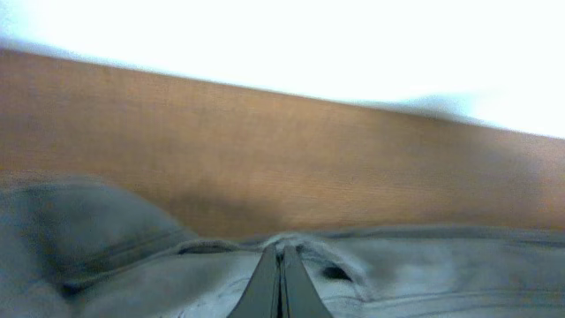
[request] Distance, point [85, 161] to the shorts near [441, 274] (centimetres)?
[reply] About 26.5 cm.
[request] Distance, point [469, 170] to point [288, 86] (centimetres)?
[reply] About 19.9 cm.
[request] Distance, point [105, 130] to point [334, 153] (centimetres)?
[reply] About 17.6 cm.
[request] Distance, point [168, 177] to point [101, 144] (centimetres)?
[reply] About 5.1 cm.
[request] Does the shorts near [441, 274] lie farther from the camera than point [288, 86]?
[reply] No.
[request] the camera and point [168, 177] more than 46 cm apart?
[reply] No.
